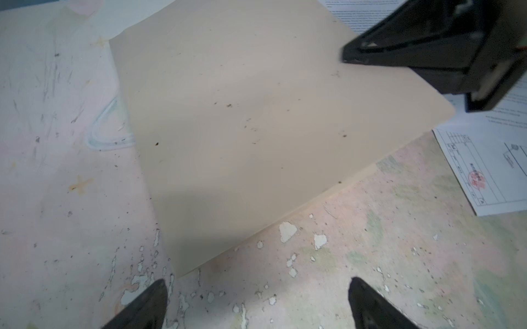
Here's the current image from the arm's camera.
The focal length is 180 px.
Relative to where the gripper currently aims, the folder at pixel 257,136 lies 2 millimeters right and 46 millimeters up.
